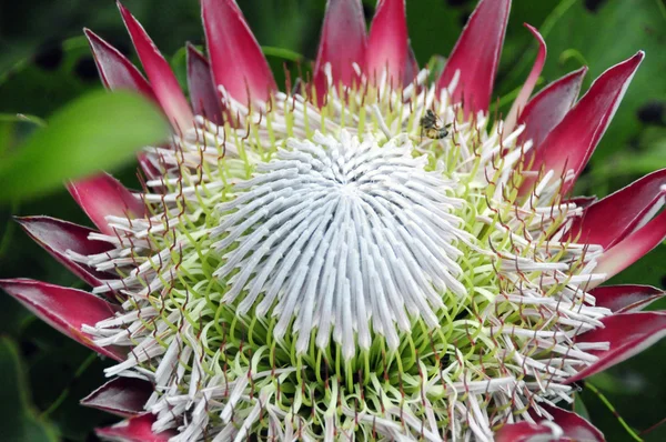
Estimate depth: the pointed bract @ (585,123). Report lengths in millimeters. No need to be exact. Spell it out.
three hundred sixty millimetres
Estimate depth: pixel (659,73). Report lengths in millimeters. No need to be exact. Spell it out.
four hundred two millimetres
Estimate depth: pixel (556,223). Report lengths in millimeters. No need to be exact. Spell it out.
three hundred forty-three millimetres
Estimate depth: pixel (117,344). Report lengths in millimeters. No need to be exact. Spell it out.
three hundred thirty-four millimetres
